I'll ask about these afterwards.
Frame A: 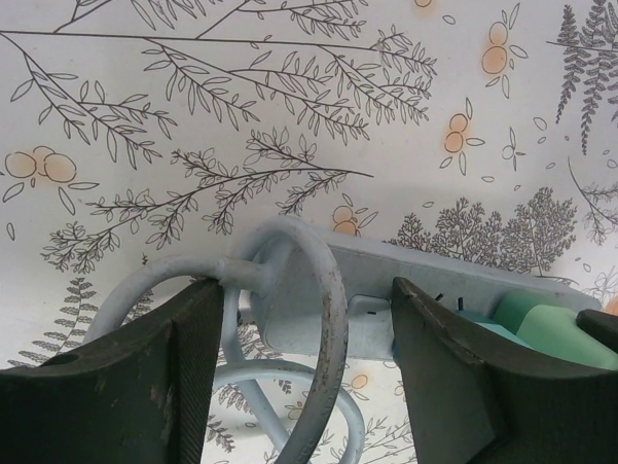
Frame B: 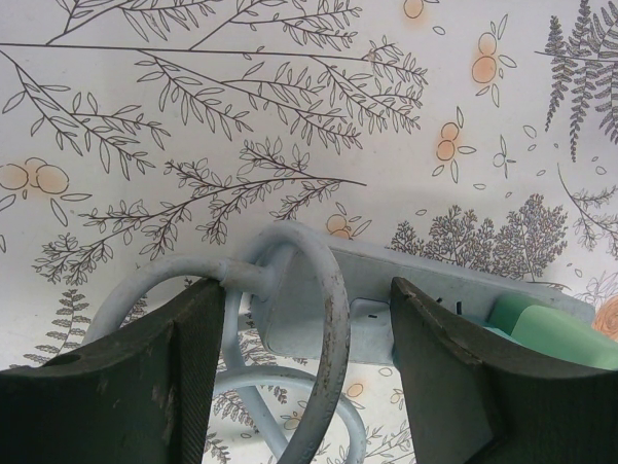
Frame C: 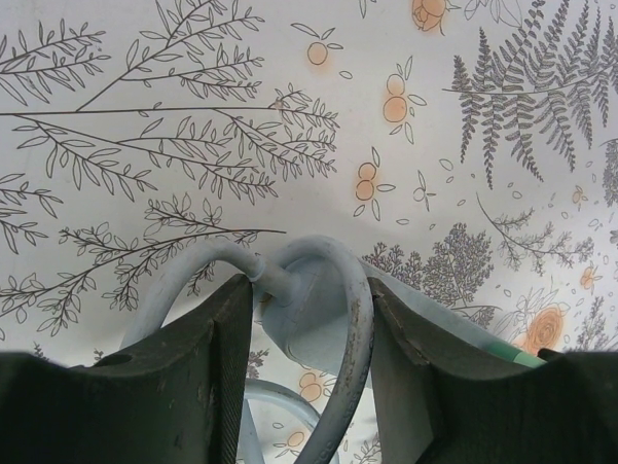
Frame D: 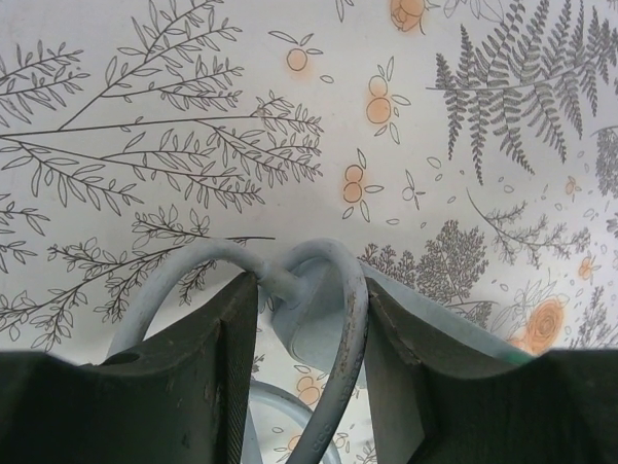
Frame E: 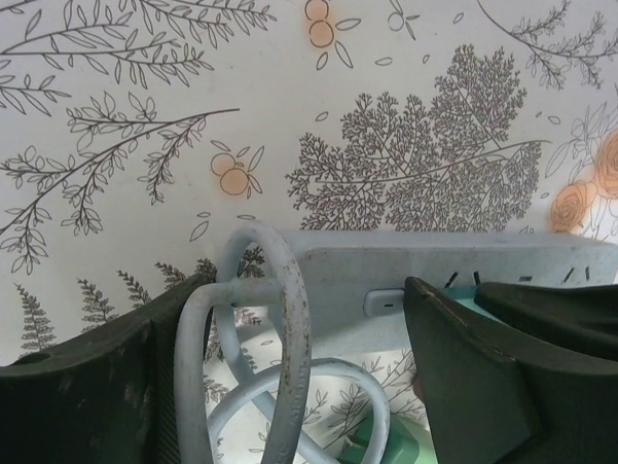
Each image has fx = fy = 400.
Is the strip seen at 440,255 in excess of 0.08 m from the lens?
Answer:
yes
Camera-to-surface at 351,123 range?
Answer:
0.158 m
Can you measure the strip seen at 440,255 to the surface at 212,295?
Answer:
0.087 m
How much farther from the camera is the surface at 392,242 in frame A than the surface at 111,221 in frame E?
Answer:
0.045 m
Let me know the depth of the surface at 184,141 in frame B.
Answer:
0.137 m
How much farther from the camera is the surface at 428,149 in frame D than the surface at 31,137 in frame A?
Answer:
0.071 m
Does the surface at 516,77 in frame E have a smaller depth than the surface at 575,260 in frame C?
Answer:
yes
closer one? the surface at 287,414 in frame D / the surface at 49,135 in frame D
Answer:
the surface at 49,135 in frame D
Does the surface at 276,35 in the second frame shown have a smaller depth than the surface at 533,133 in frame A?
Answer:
yes
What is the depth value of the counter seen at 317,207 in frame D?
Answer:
0.170 m
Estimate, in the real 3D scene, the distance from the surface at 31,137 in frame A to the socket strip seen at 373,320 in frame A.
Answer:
0.131 m
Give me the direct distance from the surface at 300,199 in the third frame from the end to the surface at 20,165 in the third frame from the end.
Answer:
0.094 m
